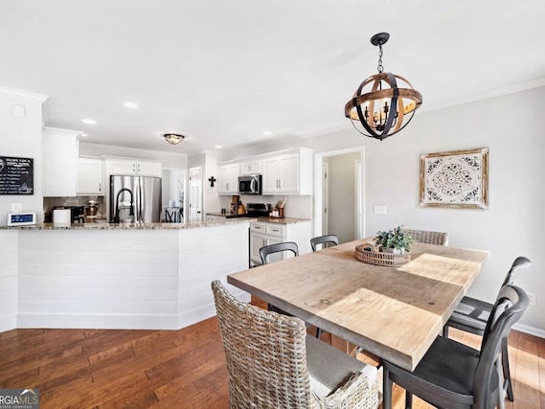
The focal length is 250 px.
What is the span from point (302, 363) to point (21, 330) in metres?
3.18

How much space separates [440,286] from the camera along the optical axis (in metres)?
1.30

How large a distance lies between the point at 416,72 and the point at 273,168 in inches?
115

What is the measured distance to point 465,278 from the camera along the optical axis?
1409 mm

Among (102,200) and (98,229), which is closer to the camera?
(98,229)

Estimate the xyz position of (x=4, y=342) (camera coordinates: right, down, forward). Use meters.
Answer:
(-2.39, 1.23, 2.39)

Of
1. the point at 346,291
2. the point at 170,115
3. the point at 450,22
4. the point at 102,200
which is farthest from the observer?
the point at 102,200

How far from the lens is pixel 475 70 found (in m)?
2.16

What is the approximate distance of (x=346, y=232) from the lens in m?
5.63

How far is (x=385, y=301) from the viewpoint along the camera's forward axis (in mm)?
1141

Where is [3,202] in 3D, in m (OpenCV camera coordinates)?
(-2.64, -0.02, 2.63)

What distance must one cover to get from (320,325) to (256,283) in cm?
50

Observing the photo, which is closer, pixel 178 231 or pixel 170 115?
pixel 178 231

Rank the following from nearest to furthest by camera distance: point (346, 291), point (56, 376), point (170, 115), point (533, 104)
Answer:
point (346, 291)
point (56, 376)
point (533, 104)
point (170, 115)

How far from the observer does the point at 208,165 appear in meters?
6.01

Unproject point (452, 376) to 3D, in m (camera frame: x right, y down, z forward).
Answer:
(0.79, 0.76, 1.08)

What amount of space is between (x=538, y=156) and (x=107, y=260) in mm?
4287

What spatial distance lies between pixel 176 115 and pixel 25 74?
145cm

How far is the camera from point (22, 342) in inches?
94.1

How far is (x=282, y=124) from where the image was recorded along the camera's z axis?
387 centimetres

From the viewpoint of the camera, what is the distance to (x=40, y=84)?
2581 mm

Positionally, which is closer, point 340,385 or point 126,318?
point 340,385

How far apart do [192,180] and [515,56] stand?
605 cm
